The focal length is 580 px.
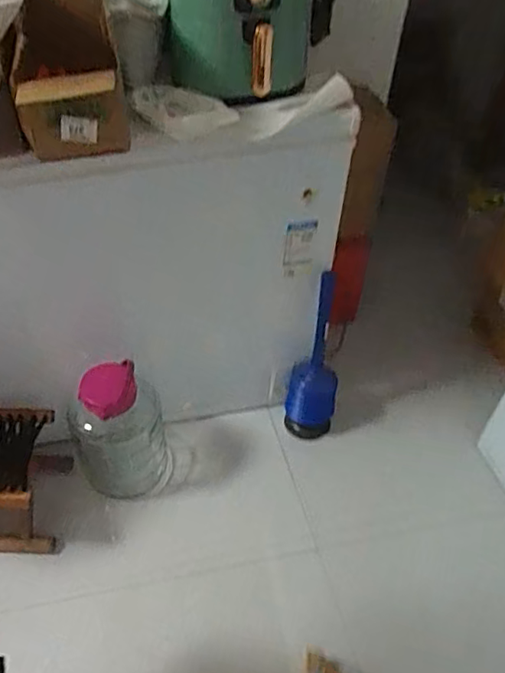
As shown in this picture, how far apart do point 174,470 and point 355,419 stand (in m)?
0.529

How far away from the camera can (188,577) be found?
131.3 centimetres

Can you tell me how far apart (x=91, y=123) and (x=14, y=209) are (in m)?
0.234

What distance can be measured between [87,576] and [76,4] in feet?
3.852

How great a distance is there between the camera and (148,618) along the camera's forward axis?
1230 millimetres

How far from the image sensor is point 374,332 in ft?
6.783

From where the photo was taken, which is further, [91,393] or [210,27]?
[91,393]

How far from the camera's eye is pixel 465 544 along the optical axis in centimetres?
141.7

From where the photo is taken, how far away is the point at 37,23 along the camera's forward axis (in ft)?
3.235

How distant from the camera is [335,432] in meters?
1.649

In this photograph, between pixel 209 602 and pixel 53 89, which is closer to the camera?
pixel 53 89

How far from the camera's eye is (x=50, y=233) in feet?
3.553

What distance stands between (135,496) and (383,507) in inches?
24.66

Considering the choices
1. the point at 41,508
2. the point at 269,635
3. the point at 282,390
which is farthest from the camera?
the point at 282,390

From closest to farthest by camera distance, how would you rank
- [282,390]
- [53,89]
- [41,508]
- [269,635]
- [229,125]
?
[53,89]
[229,125]
[269,635]
[41,508]
[282,390]

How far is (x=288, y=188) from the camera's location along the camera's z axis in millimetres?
1164

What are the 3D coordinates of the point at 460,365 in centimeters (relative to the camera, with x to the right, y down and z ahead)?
(63.4, 9.7, 188.1)

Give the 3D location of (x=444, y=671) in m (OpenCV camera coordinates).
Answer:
(0.418, 0.738, 1.280)

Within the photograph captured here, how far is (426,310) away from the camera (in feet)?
6.421

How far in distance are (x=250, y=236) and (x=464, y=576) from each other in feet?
3.057

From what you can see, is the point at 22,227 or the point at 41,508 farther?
the point at 41,508

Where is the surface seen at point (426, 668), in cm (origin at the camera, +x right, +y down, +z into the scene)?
(38.1, 73.8, 128.7)

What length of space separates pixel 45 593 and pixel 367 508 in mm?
813
